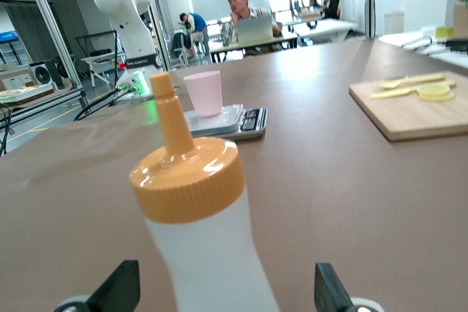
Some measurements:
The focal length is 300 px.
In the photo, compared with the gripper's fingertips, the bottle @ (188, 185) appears higher.
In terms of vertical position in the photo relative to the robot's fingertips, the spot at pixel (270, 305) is further down.
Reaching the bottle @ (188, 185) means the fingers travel 0.014 m to the left, 0.054 m up and 0.038 m back.
